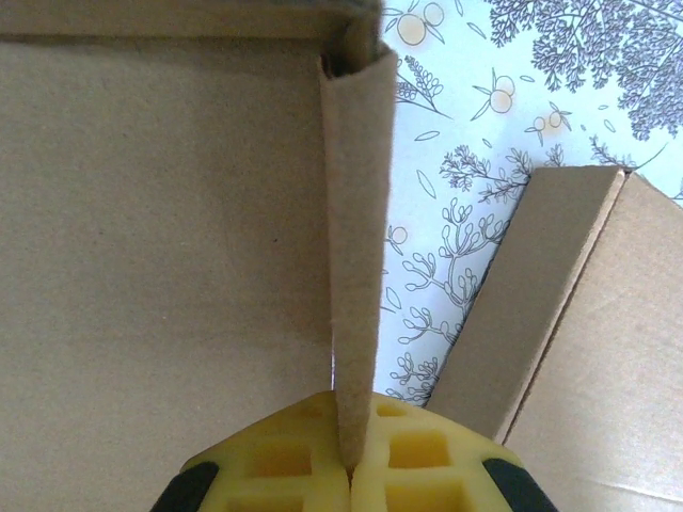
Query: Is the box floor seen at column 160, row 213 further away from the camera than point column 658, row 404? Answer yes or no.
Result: No
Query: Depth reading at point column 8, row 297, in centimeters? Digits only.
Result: 13.1
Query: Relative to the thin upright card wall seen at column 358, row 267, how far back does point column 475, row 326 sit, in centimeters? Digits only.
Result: 12.0
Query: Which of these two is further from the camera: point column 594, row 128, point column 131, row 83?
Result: point column 594, row 128
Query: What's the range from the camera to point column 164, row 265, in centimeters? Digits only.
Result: 13.2
